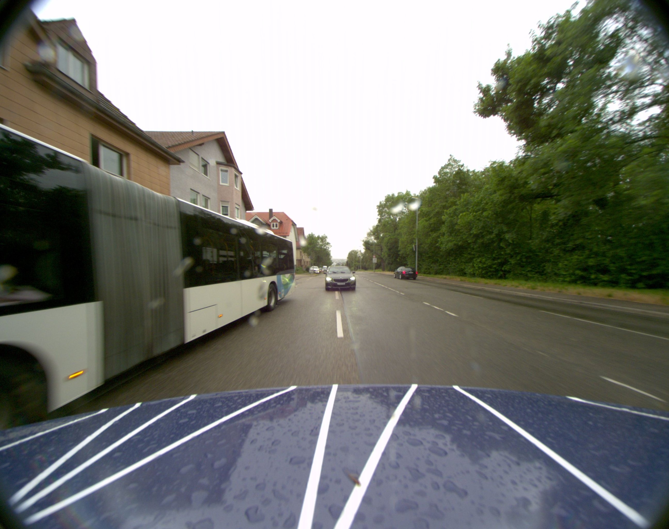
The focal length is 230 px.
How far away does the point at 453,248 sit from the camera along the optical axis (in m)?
24.4

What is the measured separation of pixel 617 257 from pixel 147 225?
18660 mm

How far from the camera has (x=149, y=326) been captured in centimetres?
333

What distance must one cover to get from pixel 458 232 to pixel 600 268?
11.7 meters

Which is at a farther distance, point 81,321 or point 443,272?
point 443,272

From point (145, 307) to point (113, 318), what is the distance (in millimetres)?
495

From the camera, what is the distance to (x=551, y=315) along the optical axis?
8.04 meters

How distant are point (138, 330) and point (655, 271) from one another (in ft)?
62.4

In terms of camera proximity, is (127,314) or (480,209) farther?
(480,209)

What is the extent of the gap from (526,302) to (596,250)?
7.11m

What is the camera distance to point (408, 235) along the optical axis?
3527cm

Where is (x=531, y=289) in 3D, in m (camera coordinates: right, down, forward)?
(11.91, 1.38, 14.34)

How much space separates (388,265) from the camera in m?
60.3

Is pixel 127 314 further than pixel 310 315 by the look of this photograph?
No

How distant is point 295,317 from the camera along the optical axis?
7.62 meters

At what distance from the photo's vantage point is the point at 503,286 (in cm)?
1669

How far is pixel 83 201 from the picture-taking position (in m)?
2.56

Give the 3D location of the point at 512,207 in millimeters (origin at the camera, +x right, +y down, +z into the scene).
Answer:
(12877, -4314, 17070)

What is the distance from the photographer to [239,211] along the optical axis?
2180 cm

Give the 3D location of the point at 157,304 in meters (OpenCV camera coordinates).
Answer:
(-2.62, 0.55, 3.46)

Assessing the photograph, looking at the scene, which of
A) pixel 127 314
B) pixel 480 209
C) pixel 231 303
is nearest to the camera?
pixel 127 314

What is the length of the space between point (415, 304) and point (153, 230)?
9007 mm

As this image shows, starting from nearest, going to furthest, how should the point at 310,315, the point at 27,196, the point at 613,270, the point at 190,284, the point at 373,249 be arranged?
the point at 27,196
the point at 190,284
the point at 310,315
the point at 613,270
the point at 373,249
